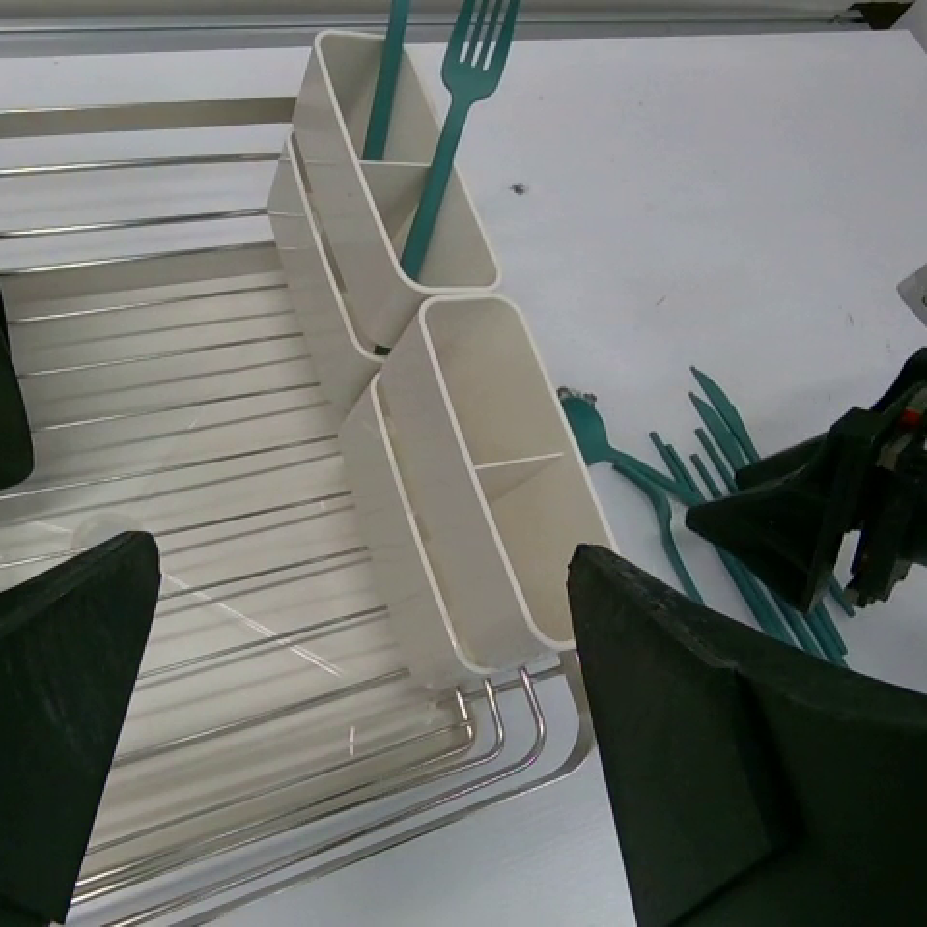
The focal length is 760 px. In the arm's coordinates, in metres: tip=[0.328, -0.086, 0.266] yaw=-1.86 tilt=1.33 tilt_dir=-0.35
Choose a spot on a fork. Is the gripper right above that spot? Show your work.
Fork: at (477, 49)
Going straight down, the gripper lands at: (257, 711)
Offset right in the image ≈ 0.047 m
Offset up in the image ≈ 0.216 m
Image right, in the arm's axes = (cos(yaw), sin(yaw)) = (cos(-1.86), sin(-1.86)) = (-0.285, -0.958)
Image up, in the arm's axes = (-sin(yaw), cos(yaw)) = (0.958, -0.285)
Move = offset right · image right + offset up · image up = 0.047 · (-0.285, -0.958) + 0.216 · (0.958, -0.285) = (0.194, -0.107) m
Goal = tip + move = (0.328, -0.086) + (0.194, -0.107) = (0.522, -0.193) m
Length of the move = √(0.194² + (-0.107)²) = 0.222 m
Lined up (within 0.02 m)? 0.222 ≥ 0.02, so no
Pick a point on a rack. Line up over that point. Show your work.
Rack: at (284, 754)
Going straight down, the gripper lands at: (257, 711)
Offset right in the image ≈ 0.014 m
Offset up in the image ≈ -0.019 m
Image right, in the arm's axes = (cos(yaw), sin(yaw)) = (cos(-1.86), sin(-1.86)) = (-0.285, -0.958)
Image up, in the arm's axes = (-sin(yaw), cos(yaw)) = (0.958, -0.285)
Move = offset right · image right + offset up · image up = 0.014 · (-0.285, -0.958) + (-0.019) · (0.958, -0.285) = (-0.022, -0.008) m
Goal = tip + move = (0.328, -0.086) + (-0.022, -0.008) = (0.306, -0.094) m
Length of the move = √((-0.022)² + (-0.008)²) = 0.023 m
Already lined up (within 0.02 m)? 0.023 ≥ 0.02, so no
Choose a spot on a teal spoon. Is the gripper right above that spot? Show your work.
Teal spoon: at (379, 126)
Going straight down, the gripper lands at: (257, 711)
Offset right in the image ≈ 0.020 m
Offset up in the image ≈ 0.226 m
Image right, in the arm's axes = (cos(yaw), sin(yaw)) = (cos(-1.86), sin(-1.86)) = (-0.285, -0.958)
Image up, in the arm's axes = (-sin(yaw), cos(yaw)) = (0.958, -0.285)
Move = offset right · image right + offset up · image up = 0.020 · (-0.285, -0.958) + 0.226 · (0.958, -0.285) = (0.211, -0.084) m
Goal = tip + move = (0.328, -0.086) + (0.211, -0.084) = (0.539, -0.170) m
Length of the move = √(0.211² + (-0.084)²) = 0.227 m
Lined up (within 0.02 m)? 0.227 ≥ 0.02, so no
